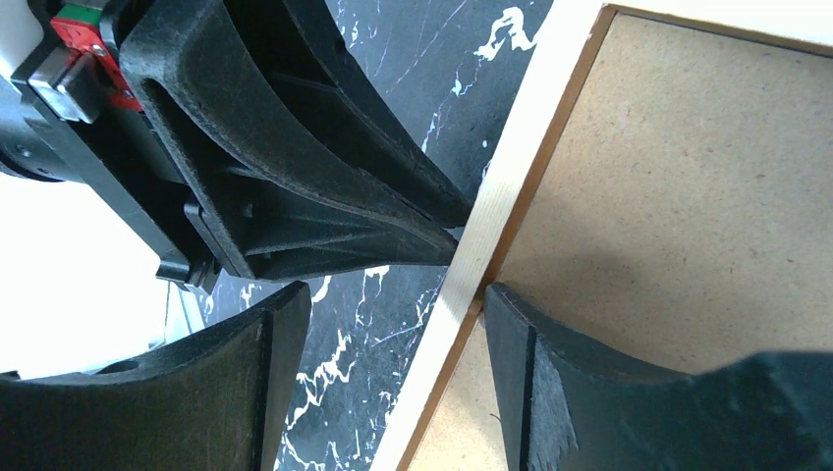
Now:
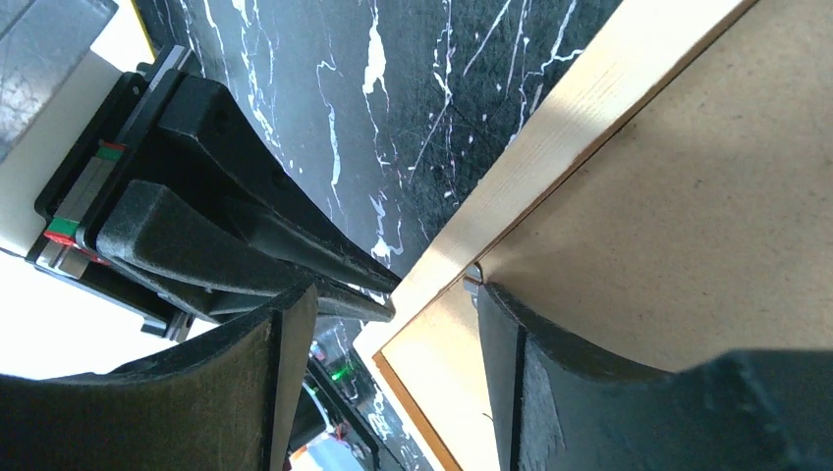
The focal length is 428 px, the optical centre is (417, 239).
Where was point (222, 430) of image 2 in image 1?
on the gripper
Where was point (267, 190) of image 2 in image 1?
moved
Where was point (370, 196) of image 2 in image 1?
[339, 331]
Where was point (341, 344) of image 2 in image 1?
hidden
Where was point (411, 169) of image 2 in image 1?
[377, 339]
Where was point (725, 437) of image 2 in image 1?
on the gripper
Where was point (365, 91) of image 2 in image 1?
[366, 272]
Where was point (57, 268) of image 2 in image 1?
moved
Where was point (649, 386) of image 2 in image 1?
on the gripper
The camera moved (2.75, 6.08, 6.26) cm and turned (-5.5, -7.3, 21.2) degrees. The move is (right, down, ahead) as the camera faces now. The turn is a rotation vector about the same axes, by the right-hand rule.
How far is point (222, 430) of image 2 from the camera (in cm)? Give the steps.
Match in image 1: it moves with the camera, so can't triangulate
Depth by eye ≈ 7.6 cm
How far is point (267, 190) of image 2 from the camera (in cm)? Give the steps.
Match in image 1: it moved, so can't triangulate
Depth by eye ≈ 15.3 cm
